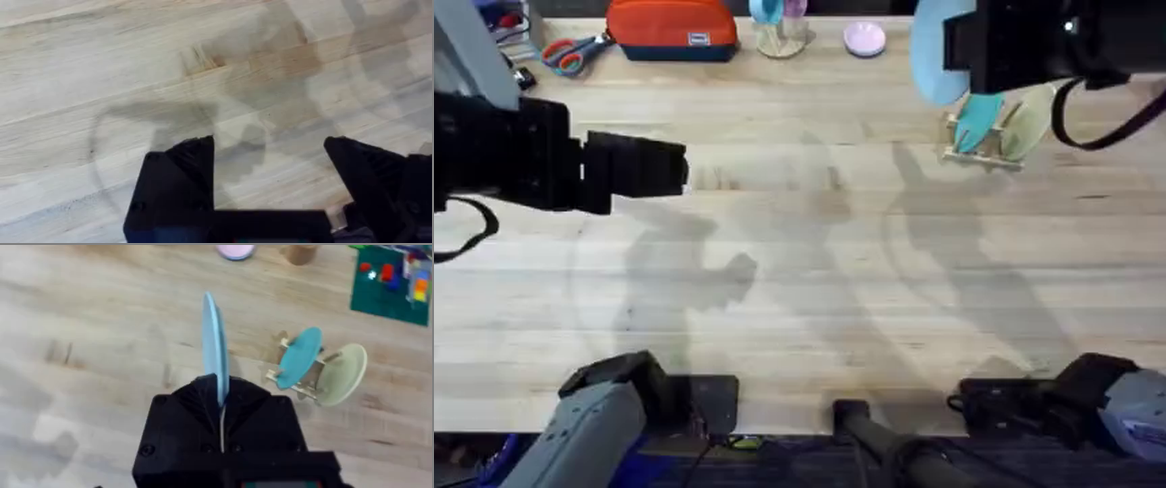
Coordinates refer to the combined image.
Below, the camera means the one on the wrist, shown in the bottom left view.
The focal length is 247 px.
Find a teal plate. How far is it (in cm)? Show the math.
Position in the image: (301, 355)
Edges: (283, 388), (313, 326)
Apparent size = √((313 - 283)² + (388 - 326)²) = 69 px
Real size ≈ 11.4 cm
Depth = focal length · real size / apparent size = 247 · 11.4 / 69 = 40.8 cm
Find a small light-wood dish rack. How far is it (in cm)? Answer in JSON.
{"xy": [307, 393], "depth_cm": 45.2}
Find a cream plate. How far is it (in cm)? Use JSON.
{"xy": [341, 373], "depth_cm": 40.1}
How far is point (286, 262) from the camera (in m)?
0.522
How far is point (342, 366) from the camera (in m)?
0.409
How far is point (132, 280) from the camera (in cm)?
50.3
